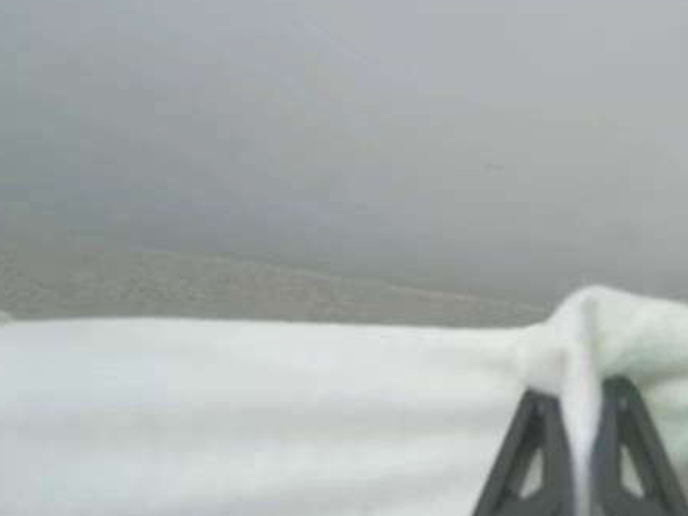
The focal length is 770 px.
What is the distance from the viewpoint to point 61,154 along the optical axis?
23.32 inches

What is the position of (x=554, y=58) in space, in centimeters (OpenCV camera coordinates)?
(11.5, -11.2, 42.7)

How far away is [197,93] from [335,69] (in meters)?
0.092

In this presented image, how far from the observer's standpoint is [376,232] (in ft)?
1.839

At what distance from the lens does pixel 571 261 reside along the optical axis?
52.6 centimetres

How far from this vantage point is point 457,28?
43.5 centimetres

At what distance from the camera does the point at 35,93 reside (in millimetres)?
561

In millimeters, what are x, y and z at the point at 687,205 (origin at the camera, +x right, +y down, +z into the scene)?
(215, -38, 463)

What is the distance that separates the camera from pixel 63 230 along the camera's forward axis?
650 millimetres

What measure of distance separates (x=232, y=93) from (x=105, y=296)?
6.12 inches

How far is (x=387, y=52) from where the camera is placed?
46.0 centimetres

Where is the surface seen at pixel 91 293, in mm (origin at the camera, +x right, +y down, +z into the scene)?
(-119, 19, 428)

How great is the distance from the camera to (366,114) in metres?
0.493

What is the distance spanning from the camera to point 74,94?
0.553m
